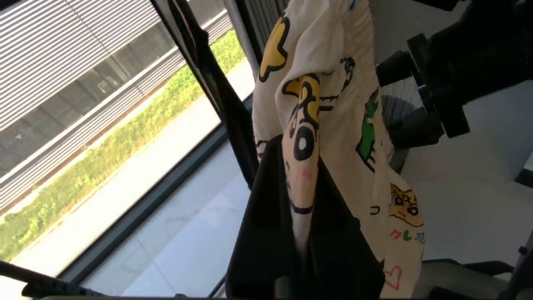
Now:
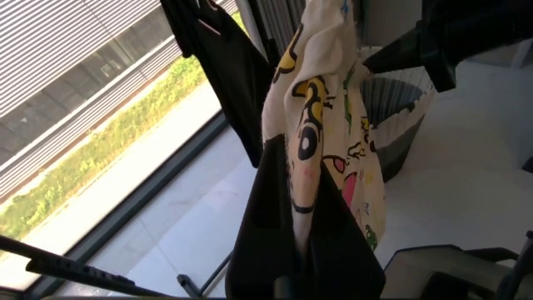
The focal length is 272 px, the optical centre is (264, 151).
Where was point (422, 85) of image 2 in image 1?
[414, 100]
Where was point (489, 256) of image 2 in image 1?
[486, 269]
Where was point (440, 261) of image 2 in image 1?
[439, 275]
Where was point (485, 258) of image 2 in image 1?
[483, 272]
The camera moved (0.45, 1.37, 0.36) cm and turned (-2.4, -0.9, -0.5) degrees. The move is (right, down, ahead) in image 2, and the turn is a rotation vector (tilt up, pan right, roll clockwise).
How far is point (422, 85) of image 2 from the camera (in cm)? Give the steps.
In image 1: (414, 100)
Lens distortion: small
With the camera's turn undone = (414, 100) rotated by (2.4, 0.9, 0.5) degrees = (421, 89)
Parallax in y = 89 − 85 = 4 px, too small to triangulate
Depth ≈ 108.6 cm
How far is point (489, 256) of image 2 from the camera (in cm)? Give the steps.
In image 1: (486, 269)
Lens distortion: small
With the camera's turn undone = (486, 269) rotated by (2.4, 0.9, 0.5) degrees = (488, 259)
Parallax in y = 259 − 256 = 3 px, too small to triangulate
Depth ≈ 77.1 cm
